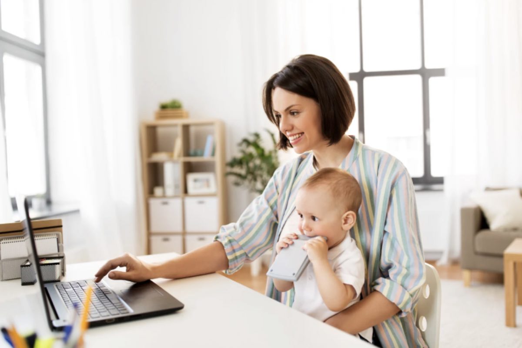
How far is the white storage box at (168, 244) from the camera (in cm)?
482.8
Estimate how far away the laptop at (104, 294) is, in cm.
112.4
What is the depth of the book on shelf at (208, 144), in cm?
480.1
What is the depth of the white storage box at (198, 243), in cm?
478.5
